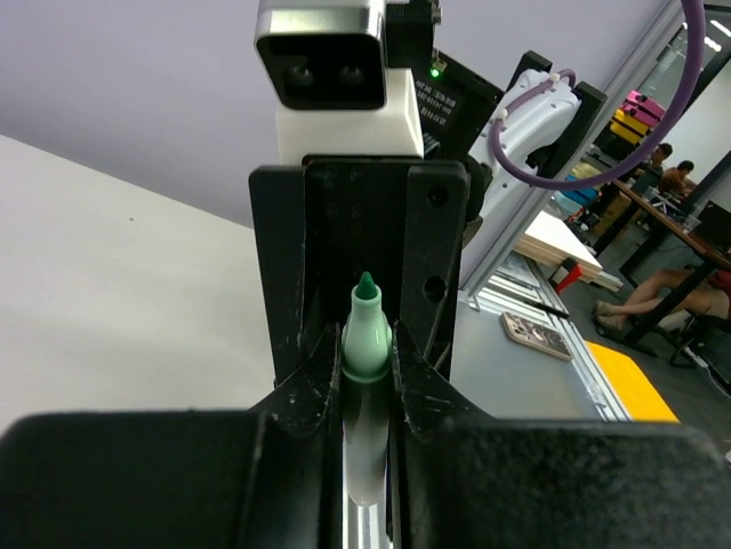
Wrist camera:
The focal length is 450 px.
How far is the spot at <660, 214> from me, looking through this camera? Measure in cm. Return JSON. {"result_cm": 325.5}
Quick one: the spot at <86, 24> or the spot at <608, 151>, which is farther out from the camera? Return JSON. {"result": "spot at <608, 151>"}
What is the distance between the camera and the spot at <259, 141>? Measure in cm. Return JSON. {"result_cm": 69.7}
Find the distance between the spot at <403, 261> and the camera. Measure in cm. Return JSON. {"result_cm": 16.2}
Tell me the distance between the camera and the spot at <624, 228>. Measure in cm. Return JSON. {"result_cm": 424.1}
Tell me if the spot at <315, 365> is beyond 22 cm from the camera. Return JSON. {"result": false}
